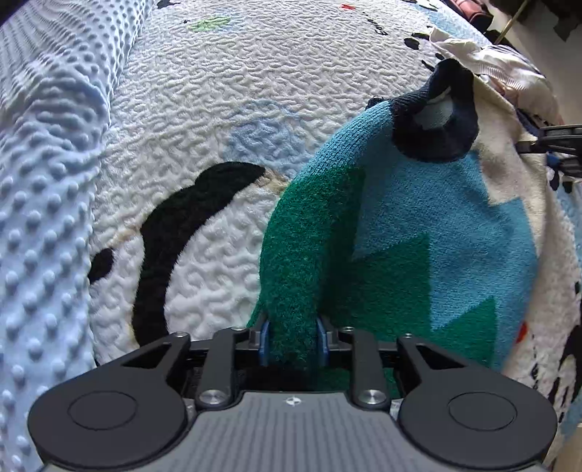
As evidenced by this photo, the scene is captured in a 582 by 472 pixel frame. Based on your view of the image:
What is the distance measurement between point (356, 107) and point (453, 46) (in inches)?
13.37

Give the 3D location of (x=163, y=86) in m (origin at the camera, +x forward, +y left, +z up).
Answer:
(0.240, 0.149, 0.181)

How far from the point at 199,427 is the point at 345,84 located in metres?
0.32

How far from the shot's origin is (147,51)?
0.26m

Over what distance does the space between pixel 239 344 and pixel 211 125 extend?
0.692ft

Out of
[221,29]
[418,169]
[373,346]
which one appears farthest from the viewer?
[221,29]

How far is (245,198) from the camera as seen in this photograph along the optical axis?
20.7cm

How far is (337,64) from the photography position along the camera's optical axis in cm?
27.7

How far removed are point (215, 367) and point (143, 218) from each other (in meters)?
0.17

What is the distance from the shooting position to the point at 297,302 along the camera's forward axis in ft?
0.40

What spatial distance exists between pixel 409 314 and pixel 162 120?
27.5 cm

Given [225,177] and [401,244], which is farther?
[225,177]

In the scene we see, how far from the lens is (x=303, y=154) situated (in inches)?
8.97

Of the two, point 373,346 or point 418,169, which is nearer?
point 373,346

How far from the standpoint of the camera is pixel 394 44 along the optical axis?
0.32m

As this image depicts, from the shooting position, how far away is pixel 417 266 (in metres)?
0.16

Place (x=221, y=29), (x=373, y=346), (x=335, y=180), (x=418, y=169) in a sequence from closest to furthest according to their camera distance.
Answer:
(x=373, y=346) < (x=335, y=180) < (x=418, y=169) < (x=221, y=29)

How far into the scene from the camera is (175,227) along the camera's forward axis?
0.20 m

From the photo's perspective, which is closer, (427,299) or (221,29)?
(427,299)

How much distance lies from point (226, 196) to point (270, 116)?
0.317 ft

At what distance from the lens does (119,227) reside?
19.4 centimetres

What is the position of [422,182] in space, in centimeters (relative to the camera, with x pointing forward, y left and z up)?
(17.8, -9.2, 4.7)

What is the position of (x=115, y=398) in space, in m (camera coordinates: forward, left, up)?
(0.048, 0.045, -0.038)
